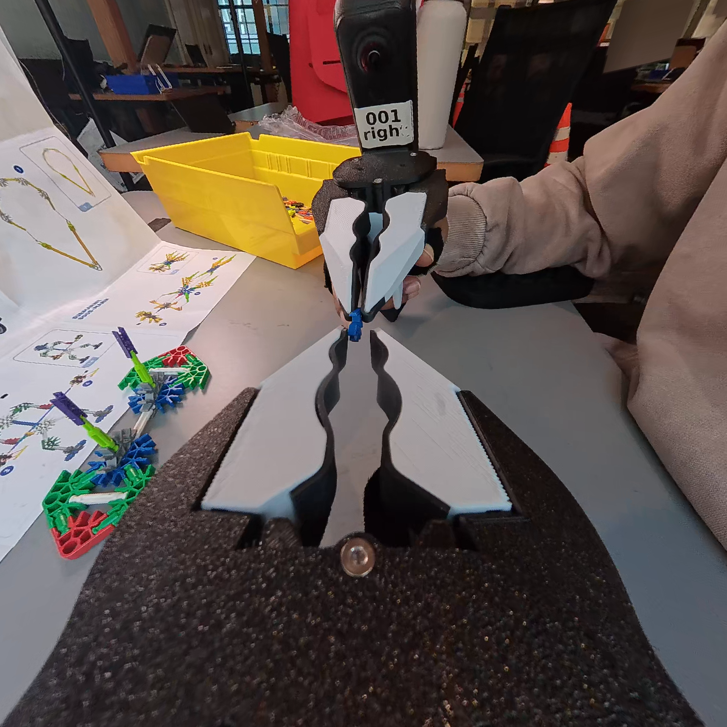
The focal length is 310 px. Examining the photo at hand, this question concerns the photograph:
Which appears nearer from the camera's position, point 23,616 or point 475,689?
point 475,689

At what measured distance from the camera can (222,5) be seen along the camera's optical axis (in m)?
4.561

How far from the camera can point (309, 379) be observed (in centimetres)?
10.1

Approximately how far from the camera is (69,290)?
0.336m

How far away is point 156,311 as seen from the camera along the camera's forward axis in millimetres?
331

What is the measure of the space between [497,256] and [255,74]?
528.2cm

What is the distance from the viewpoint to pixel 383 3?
15.8 cm

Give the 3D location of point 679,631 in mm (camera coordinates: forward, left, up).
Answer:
(146, -151, -128)

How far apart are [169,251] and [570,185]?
50.8 centimetres

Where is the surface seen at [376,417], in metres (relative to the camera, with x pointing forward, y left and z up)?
(0.235, -0.010, -0.041)

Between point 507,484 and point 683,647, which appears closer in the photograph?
point 507,484

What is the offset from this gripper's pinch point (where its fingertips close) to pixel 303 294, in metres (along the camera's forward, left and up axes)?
(0.205, 0.070, 0.066)

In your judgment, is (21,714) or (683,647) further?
(683,647)

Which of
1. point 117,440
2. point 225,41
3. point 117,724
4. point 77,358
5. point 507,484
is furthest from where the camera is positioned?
point 225,41

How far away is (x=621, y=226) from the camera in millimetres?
314

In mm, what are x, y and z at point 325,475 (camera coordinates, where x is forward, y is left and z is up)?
(71, 9, -26)

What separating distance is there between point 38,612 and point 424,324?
324mm

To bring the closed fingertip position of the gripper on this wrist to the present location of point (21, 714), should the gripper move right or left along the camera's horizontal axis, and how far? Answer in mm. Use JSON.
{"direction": "left", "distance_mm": 46}

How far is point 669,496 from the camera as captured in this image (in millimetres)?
191

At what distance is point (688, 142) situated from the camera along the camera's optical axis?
250 millimetres

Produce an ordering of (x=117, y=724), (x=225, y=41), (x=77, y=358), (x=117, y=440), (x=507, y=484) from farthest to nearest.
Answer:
(x=225, y=41) > (x=77, y=358) > (x=117, y=440) > (x=507, y=484) > (x=117, y=724)

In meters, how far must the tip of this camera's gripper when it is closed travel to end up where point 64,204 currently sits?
0.415

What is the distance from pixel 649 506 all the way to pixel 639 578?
47 millimetres

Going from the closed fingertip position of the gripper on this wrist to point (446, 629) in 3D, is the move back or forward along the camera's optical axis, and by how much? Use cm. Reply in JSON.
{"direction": "back", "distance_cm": 10.9}

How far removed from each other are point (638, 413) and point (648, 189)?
0.218 meters

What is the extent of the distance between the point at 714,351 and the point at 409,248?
0.209 meters

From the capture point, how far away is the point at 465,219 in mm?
309
